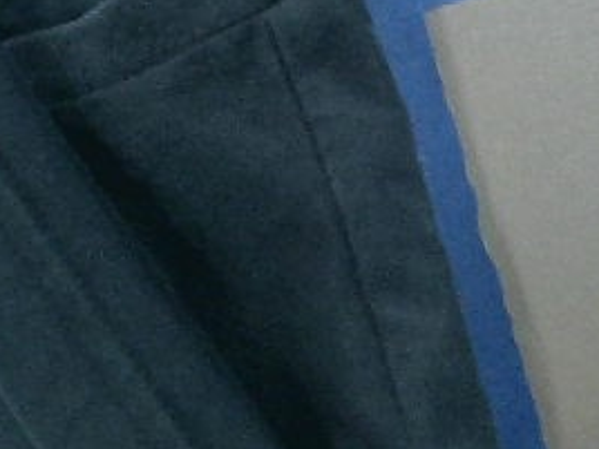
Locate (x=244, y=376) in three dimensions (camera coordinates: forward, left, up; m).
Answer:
(0.181, 0.009, -0.026)

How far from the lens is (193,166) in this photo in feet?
0.603

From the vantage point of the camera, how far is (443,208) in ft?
0.583

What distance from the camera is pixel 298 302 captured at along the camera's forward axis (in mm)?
179

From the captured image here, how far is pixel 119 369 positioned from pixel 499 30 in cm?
8.6

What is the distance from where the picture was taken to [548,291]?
17.2 cm

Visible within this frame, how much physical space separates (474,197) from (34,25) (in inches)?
3.49

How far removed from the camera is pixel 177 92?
183mm

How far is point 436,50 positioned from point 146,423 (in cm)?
8.0

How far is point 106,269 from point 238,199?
0.026 meters

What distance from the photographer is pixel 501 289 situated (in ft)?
0.570

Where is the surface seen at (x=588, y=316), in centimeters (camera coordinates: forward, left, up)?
(16.9, -4.8, -1.5)

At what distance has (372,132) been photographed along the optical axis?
177 millimetres

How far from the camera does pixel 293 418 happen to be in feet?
0.581

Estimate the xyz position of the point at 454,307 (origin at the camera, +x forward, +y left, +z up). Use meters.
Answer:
(0.171, -0.026, -0.014)

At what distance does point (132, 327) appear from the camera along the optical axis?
169 mm

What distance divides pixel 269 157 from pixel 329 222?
0.016m

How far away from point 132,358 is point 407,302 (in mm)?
45
